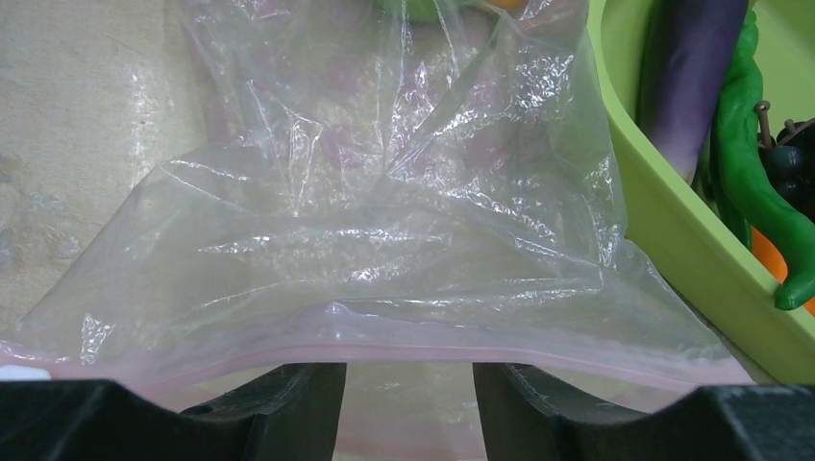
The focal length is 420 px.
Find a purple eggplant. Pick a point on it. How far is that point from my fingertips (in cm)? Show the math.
Where the fingertips would meet: pixel (408, 338), depth ≈ 14.6 cm
Purple eggplant: pixel (694, 29), depth ≈ 25.0 cm
Forward = object depth - fingertip depth = 25.0 - 14.6 = 10.4 cm
Right of the fingertips ≈ 17.2 cm
Down from the fingertips ≈ -16.1 cm
Total distance = √(forward² + right² + down²) = √(10.4² + 17.2² + (-16.1)²) = 25.8 cm
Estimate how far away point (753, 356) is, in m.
0.25
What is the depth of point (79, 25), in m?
0.20
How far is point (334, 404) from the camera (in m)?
0.12
